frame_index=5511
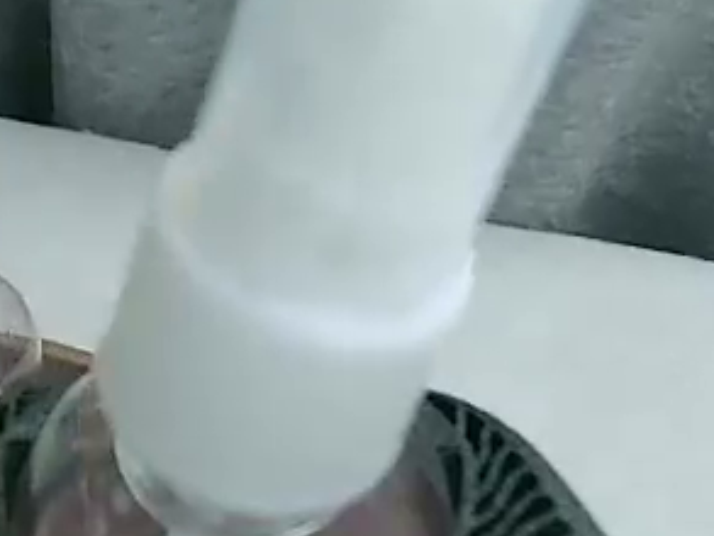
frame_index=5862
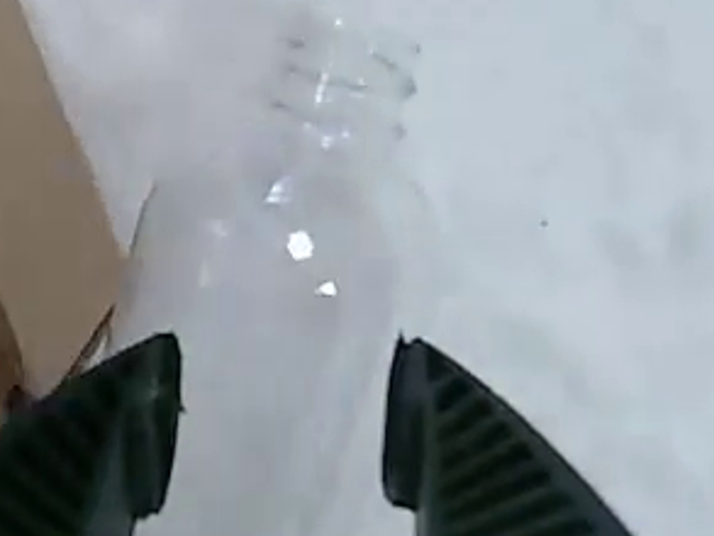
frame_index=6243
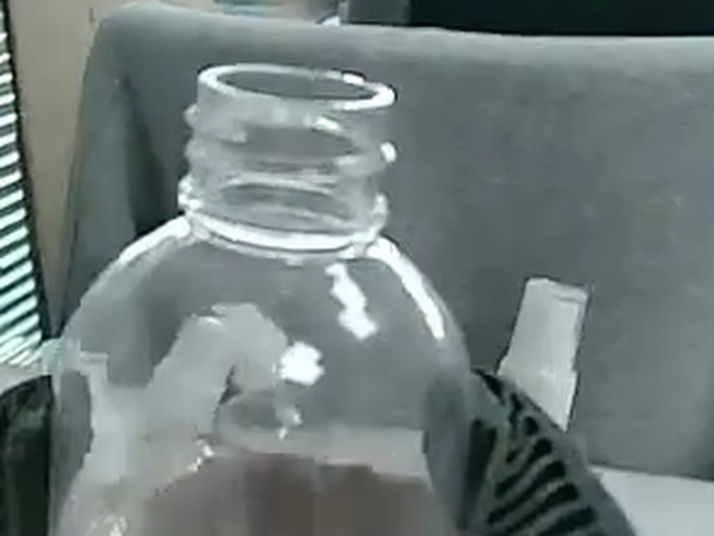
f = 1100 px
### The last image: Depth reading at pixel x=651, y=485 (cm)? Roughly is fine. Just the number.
52

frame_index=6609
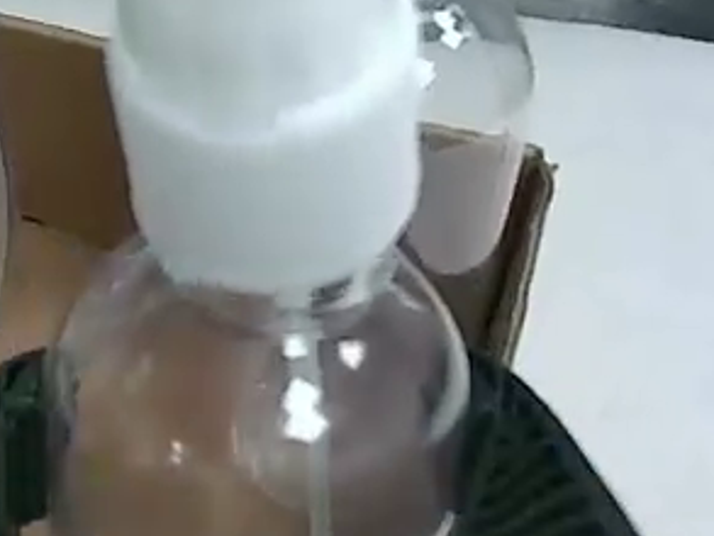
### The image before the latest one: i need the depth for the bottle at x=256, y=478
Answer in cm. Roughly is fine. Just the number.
12

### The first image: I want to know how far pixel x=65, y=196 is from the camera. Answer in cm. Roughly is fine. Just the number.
36

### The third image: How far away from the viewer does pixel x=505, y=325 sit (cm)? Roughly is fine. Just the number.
51

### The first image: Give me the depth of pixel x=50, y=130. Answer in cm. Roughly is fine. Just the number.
39

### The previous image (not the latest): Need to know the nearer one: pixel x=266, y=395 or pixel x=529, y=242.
pixel x=266, y=395

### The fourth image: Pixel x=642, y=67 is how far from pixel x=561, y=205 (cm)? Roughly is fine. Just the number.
7

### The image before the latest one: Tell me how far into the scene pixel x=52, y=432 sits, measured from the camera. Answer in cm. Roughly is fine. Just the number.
12

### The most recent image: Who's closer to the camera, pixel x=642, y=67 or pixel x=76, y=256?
pixel x=76, y=256

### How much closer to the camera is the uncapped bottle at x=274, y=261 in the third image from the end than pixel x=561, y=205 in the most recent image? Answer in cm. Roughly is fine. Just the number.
11

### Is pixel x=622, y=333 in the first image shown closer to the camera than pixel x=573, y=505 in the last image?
No.

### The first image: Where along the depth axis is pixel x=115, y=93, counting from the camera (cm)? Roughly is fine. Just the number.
37

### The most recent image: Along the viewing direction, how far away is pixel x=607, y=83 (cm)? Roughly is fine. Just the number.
32

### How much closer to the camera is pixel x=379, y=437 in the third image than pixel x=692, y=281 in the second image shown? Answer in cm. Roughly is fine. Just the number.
5

